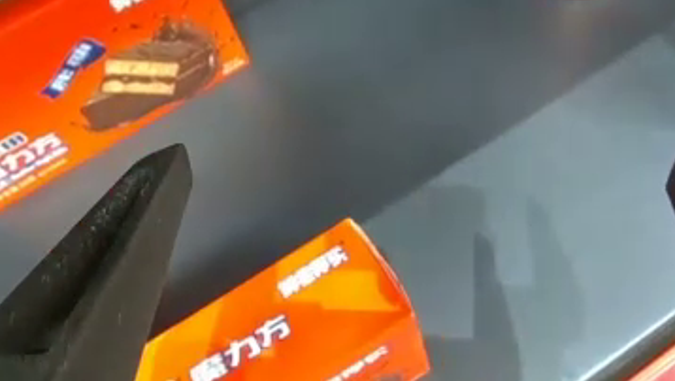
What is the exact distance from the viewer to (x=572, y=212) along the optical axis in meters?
0.296

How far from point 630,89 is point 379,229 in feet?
0.503

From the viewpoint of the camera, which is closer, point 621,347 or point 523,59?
point 621,347

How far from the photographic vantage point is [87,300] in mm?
84

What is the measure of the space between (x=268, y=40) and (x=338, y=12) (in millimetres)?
45

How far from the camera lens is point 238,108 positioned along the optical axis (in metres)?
0.359

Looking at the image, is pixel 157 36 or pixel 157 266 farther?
pixel 157 36

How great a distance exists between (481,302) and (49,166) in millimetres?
244

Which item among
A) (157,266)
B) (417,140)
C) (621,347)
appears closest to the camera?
(157,266)

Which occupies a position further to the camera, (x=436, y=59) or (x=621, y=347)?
(x=436, y=59)

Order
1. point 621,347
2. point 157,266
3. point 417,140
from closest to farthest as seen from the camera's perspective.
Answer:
point 157,266 < point 621,347 < point 417,140

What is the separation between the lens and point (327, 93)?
0.352 m

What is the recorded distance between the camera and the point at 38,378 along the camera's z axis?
0.242ft

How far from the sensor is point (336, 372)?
18.9 centimetres

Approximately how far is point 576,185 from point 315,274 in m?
0.166

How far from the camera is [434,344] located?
0.280 meters

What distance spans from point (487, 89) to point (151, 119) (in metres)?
0.191

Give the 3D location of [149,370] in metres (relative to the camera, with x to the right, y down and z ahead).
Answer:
(-0.056, 0.054, 0.190)

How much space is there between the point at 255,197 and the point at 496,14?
0.569ft

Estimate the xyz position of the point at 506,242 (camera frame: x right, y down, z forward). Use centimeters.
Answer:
(8.2, 2.5, 29.4)

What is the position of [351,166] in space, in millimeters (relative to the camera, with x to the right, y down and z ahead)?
(8, -12, 328)

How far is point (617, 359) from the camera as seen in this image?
0.862ft

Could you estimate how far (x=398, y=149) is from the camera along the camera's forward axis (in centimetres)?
32.7
